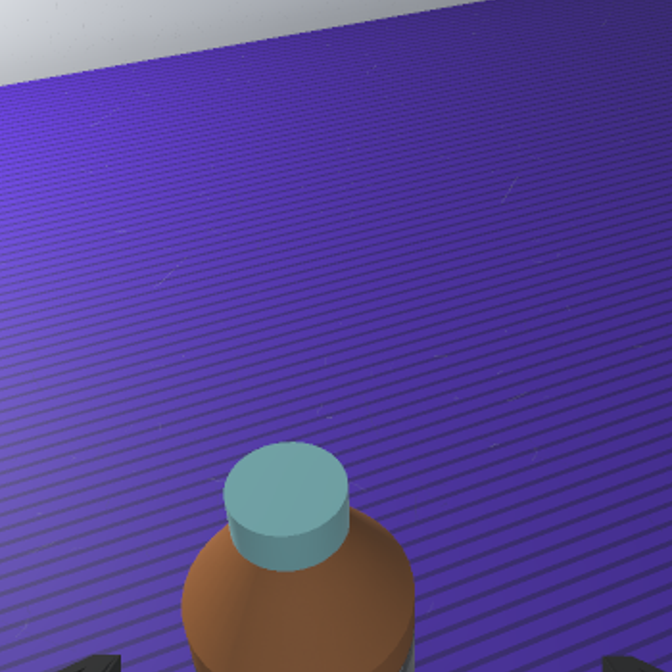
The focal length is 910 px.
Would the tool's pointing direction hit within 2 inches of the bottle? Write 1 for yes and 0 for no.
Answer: 1
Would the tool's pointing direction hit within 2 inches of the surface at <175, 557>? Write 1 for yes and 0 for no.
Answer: 0
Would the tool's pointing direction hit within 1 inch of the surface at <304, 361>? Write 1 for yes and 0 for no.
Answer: 0
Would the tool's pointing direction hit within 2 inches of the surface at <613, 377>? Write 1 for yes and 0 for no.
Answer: 0
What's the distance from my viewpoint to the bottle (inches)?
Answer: Estimated at 9 inches.
